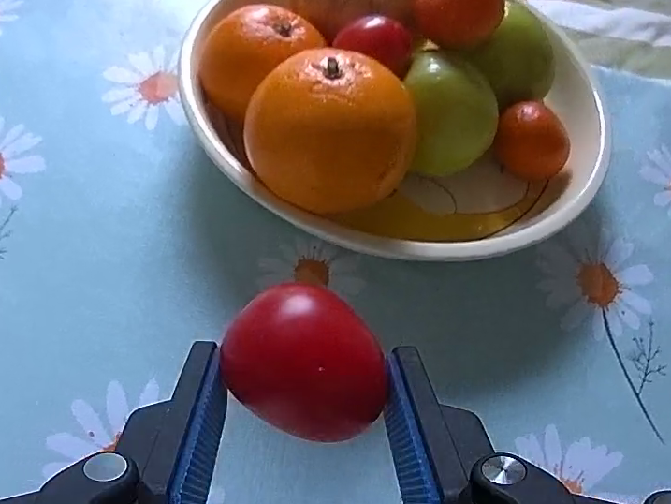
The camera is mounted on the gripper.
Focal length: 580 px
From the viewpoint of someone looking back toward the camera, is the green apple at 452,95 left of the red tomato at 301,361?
yes
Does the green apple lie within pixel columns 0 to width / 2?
no
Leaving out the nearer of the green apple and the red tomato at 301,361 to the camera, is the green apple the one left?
yes
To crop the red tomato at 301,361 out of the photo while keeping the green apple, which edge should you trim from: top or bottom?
bottom
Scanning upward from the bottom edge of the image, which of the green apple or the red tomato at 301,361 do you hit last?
the green apple
